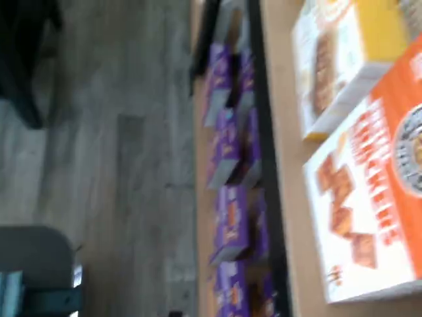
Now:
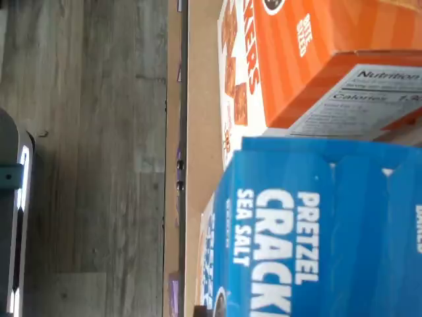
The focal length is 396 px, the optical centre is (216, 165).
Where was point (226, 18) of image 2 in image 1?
[327, 171]
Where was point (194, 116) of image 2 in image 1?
[296, 250]
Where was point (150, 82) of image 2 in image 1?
[178, 191]
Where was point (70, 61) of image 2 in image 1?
[104, 176]
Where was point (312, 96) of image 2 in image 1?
out of view
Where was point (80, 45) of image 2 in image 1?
[114, 161]
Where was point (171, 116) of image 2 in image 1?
[201, 224]
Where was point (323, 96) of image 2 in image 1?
out of view
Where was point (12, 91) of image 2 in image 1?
[49, 206]
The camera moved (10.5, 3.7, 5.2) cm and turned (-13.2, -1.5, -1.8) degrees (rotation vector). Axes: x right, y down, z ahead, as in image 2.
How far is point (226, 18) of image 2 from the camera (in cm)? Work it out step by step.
Same point in image 1: (327, 171)
Lens distortion: small
Corrected for the turn = (327, 171) rotated by (13.2, 1.5, 1.8) degrees = (342, 82)
Parallax in x = 342 - 226 = 116 px
Pixels from centre = 342 - 216 = 126 px
Depth = (focal length × move right - pixels from centre × move ahead) / parallax = (396 × 10.5 - 126 × 5.2) / 116 = (4158 - 655.2) / 116 = 3502.8 / 116 = 30.2 cm
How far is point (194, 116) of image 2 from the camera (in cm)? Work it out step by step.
Same point in image 1: (296, 250)
Lens distortion: small
Corrected for the turn = (296, 250) rotated by (13.2, 1.5, 1.8) degrees = (304, 160)
Parallax in x = 304 - 194 = 110 px
Pixels from centre = 304 - 216 = 88 px
Depth = (focal length × move right - pixels from centre × move ahead) / parallax = (396 × 10.5 - 88 × 5.2) / 110 = (4158 - 457.6) / 110 = 3700.4 / 110 = 33.6 cm
